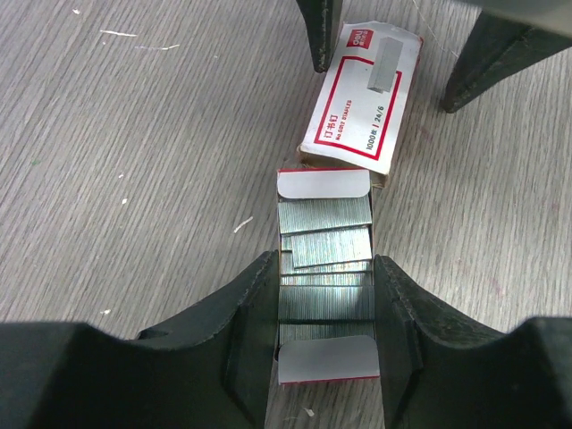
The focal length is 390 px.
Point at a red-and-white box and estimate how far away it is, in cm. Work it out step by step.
Pixel: (355, 124)
Endpoints: (321, 86), (404, 110)
Apparent size = √((404 - 321)² + (110 - 86)²) = 86 px
Physical size ≈ 3.5 cm
Depth = focal length × physical size / apparent size = 390 × 3.5 / 86 = 15.9 cm
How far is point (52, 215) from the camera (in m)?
0.156
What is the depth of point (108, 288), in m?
0.150
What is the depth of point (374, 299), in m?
0.130
